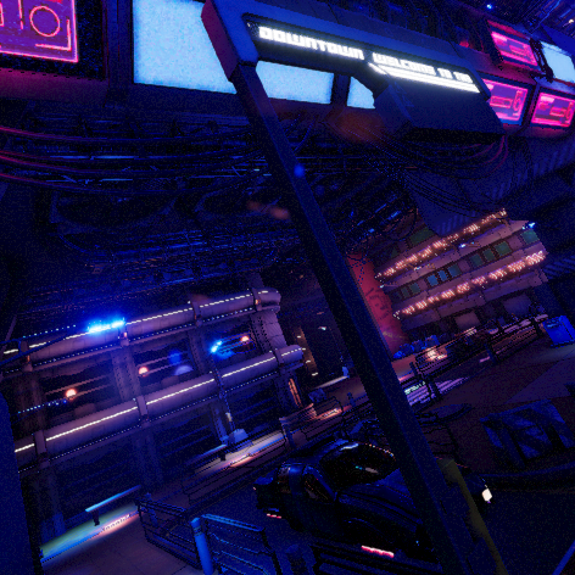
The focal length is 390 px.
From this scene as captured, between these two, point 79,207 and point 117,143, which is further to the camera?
point 79,207

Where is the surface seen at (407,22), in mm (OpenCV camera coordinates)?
(3377, -7586, 10851)

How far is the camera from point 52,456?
746 inches

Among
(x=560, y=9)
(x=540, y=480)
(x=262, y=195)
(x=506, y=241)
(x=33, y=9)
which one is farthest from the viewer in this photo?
(x=506, y=241)

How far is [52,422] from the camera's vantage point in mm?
19867

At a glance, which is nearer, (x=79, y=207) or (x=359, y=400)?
(x=79, y=207)

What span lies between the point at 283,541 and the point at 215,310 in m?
17.7

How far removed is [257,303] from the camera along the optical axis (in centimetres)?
2844

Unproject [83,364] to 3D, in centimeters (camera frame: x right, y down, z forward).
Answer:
(-1171, 434, 2160)

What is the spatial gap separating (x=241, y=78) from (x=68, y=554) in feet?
58.6

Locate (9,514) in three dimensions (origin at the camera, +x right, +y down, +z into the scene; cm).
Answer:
(-281, 226, 386)

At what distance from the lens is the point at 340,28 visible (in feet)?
16.0

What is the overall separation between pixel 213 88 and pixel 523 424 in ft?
31.2

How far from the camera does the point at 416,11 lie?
10.9 meters

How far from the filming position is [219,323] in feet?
89.8

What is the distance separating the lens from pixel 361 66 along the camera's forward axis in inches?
193

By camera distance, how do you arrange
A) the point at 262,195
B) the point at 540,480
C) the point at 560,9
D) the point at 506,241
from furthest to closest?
the point at 506,241 > the point at 560,9 > the point at 262,195 > the point at 540,480

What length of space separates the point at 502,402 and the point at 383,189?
17944 millimetres

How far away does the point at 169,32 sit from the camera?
19.1ft

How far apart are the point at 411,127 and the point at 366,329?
3.03 meters

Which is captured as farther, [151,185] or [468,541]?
[151,185]

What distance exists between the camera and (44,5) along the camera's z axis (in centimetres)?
466

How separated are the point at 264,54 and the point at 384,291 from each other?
147 feet
